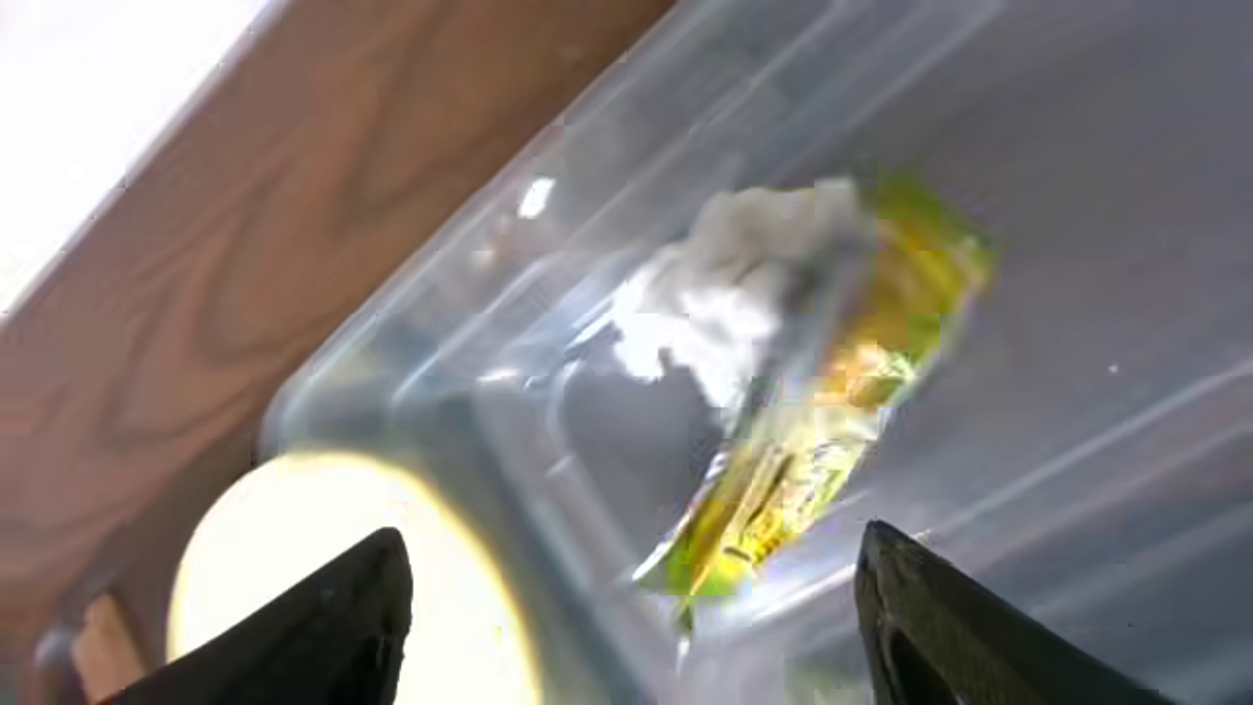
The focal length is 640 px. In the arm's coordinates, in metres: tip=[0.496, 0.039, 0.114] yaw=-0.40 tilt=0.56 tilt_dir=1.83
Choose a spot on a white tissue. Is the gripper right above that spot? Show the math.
White tissue: pixel (735, 294)
Going straight down, the gripper lands at: (736, 477)
Gap right in the image ≈ 0.001 m
Gap up in the image ≈ 0.050 m
Image right, in the arm's axes = (cos(yaw), sin(yaw)) = (cos(-0.40), sin(-0.40)) = (0.921, -0.389)
Image up, in the arm's axes = (-sin(yaw), cos(yaw)) = (0.389, 0.921)
Move = gap right * image right + gap up * image up = 0.001 * (0.921, -0.389) + 0.050 * (0.389, 0.921) = (0.020, 0.046) m
New position = tip + move = (0.496, 0.039) + (0.020, 0.046) = (0.516, 0.085) m
Distance to move = sqrt(0.020^2 + 0.046^2) = 0.050 m
Lined up (within 0.02 m)? 0.050 >= 0.02, so no
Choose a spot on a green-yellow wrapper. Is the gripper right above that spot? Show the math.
Green-yellow wrapper: pixel (821, 461)
Going straight down, the gripper lands at: (736, 477)
Gap right in the image ≈ 0.022 m
Gap up in the image ≈ 0.005 m
Image right, in the arm's axes = (cos(yaw), sin(yaw)) = (cos(-0.40), sin(-0.40)) = (0.921, -0.389)
Image up, in the arm's axes = (-sin(yaw), cos(yaw)) = (0.389, 0.921)
Move = gap right * image right + gap up * image up = 0.022 * (0.921, -0.389) + 0.005 * (0.389, 0.921) = (0.022, -0.004) m
New position = tip + move = (0.496, 0.039) + (0.022, -0.004) = (0.518, 0.035) m
Distance to move = sqrt(0.022^2 + (-0.004)^2) = 0.022 m
Lined up (within 0.02 m)? 0.022 >= 0.02, so no
